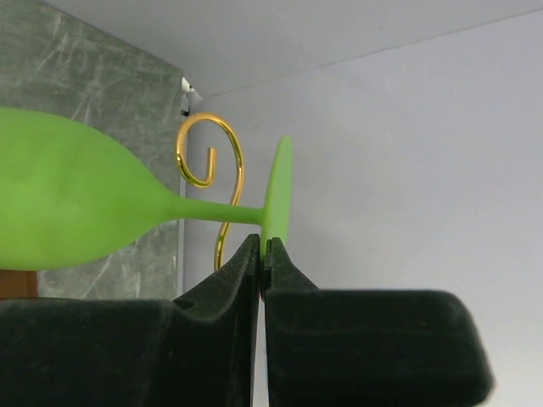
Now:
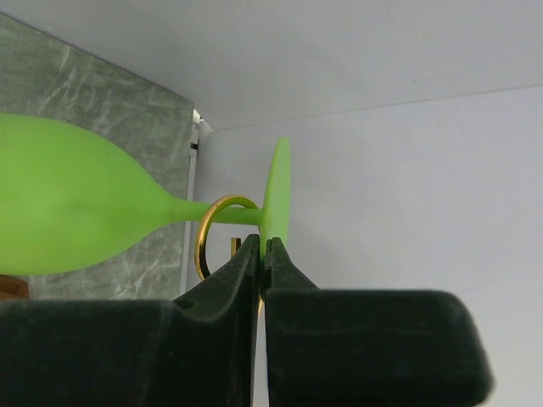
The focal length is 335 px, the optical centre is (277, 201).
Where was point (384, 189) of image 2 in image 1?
[360, 135]
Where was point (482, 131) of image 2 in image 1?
[445, 70]
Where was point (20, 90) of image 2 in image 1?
[18, 51]
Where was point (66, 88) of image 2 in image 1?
[60, 52]
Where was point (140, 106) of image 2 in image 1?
[130, 72]
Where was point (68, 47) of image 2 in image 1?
[59, 14]
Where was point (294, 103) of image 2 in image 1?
[274, 61]
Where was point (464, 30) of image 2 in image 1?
out of view
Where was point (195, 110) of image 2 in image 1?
[184, 78]
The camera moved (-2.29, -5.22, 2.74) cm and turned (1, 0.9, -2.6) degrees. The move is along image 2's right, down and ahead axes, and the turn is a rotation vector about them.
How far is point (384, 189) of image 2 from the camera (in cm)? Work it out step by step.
Match in image 1: (360, 135)
Lens distortion: small
Without the rotation = (360, 135) rotated by (-1, -0.9, 2.6) degrees = (357, 145)
Shift in y = 145 − 189 = -44 px
Pixels from centre = 145 − 201 = -56 px
Depth = (focal length × move down − pixels from centre × move ahead) / shift = (335 × (-5.22) − (-56) × 2.74) / (-44) = (-1748.7 − (-153.44)) / (-44) = -1595.26 / (-44) = 36.3 cm
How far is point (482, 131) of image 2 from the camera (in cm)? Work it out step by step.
Match in image 1: (445, 70)
Lens distortion: small
Without the rotation = (445, 70) rotated by (-1, -0.9, 2.6) degrees = (443, 85)
Shift in y = 85 − 131 = -46 px
Pixels from centre = 85 − 201 = -116 px
Depth = (focal length × move down − pixels from centre × move ahead) / shift = (335 × (-5.22) − (-116) × 2.74) / (-46) = (-1748.7 − (-317.84)) / (-46) = -1430.86 / (-46) = 31.1 cm
